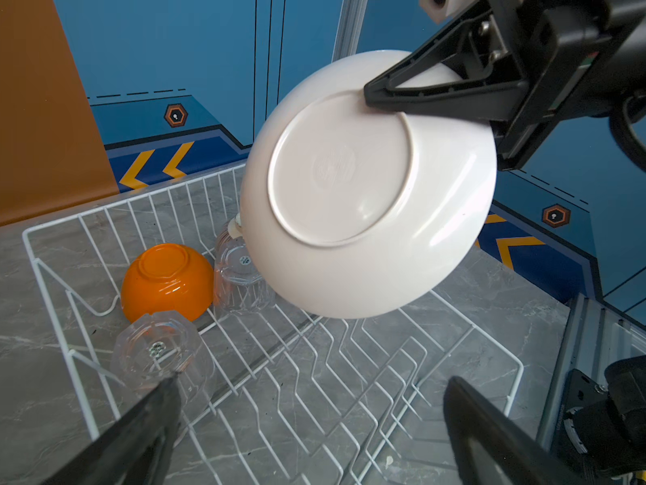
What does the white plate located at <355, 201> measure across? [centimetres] 16.4 cm or so.
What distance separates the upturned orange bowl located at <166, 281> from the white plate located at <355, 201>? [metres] I get 0.262 m.
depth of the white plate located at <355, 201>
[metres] That's 0.166 m.
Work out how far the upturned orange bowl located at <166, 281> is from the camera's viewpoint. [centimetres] The depth is 32.1 cm.
